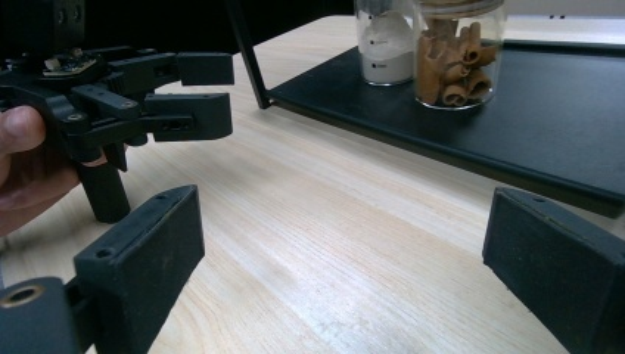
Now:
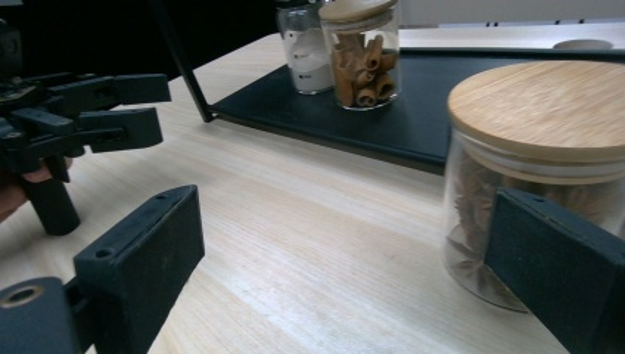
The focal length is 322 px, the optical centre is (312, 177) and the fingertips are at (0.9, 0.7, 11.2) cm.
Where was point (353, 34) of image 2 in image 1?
[446, 20]
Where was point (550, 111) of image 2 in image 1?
out of view
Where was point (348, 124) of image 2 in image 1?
[430, 125]
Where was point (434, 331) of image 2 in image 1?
out of view
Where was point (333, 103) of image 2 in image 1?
[411, 99]
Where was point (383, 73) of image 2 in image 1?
[477, 68]
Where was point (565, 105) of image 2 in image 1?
out of view
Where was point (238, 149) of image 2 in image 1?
[300, 143]
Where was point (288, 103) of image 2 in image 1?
[357, 95]
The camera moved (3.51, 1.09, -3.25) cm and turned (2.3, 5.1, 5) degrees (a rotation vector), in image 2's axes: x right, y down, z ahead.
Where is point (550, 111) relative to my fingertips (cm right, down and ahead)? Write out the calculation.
Match in image 1: out of view, so can't triangulate
Depth by eye: about 11.6 cm
Right of the camera = (x - centre x) * depth / focal length = (550 - 312) * 11.6 / 322 = 8.6 cm
Down from the camera = (y - centre y) * depth / focal length = (111 - 177) * 11.6 / 322 = -2.4 cm
From the fingertips = (right, down, depth) - fingertips = (8.6, -2.4, 11.6) - (0.9, 0.7, 11.2) = (7.7, -3.1, 0.4) cm
Between the fingers? no
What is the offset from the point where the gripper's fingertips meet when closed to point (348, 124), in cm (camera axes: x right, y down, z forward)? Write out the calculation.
Match in image 1: (430, 125)
Lens distortion: small
With the camera's turn undone = (430, 125) rotated by (-2.3, -5.1, -5) degrees = (394, 131)
Shift in x = 394 - 348 = 46 px
Pixels from centre = 394 - 312 = 82 px
Depth = (focal length * move right - pixels from centre * move ahead) / shift = (322 * 3.51 - 82 * (-3.25)) / 46 = (1130.22 - (-266.5)) / 46 = 1396.72 / 46 = 30.4 cm
Right of the camera = (x - centre x) * depth / focal length = (348 - 312) * 30.4 / 322 = 3.4 cm
Down from the camera = (y - centre y) * depth / focal length = (124 - 177) * 30.4 / 322 = -5.0 cm
From the fingertips = (right, down, depth) - fingertips = (3.4, -5.0, 30.4) - (0.9, 0.7, 11.2) = (2.5, -5.7, 19.2) cm
Between the fingers? no
